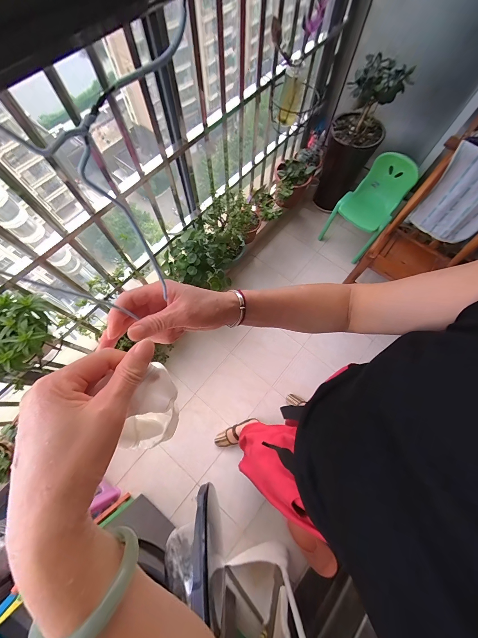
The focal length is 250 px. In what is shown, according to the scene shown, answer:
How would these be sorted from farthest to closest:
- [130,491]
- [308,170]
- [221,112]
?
[308,170] > [130,491] > [221,112]

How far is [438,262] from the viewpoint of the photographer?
1.276 m

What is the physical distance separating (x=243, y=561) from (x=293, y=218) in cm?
191.7

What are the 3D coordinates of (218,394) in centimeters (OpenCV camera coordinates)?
(-11.3, 41.3, 135.6)

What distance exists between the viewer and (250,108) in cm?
101.7

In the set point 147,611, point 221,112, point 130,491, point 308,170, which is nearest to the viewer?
point 147,611

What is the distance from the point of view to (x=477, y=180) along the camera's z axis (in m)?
1.061

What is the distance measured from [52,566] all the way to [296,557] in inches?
55.95

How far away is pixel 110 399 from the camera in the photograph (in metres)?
0.171

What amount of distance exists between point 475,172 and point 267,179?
3.319 ft

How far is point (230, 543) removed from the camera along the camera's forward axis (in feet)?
3.502

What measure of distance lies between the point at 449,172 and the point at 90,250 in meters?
1.558

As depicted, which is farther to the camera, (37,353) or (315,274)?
(315,274)

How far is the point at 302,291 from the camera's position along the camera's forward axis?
35.7 cm

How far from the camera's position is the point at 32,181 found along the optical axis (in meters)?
0.628

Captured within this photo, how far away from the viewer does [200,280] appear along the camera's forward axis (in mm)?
1155

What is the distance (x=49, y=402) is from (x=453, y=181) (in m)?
1.606

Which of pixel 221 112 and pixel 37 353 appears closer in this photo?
pixel 37 353

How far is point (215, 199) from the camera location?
3.781ft

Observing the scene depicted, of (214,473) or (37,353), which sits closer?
(37,353)

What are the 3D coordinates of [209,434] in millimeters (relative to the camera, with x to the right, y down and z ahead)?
(-154, 592, 1270)

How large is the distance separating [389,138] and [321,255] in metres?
0.712

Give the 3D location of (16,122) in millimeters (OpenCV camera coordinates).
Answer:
(-450, -397, 501)
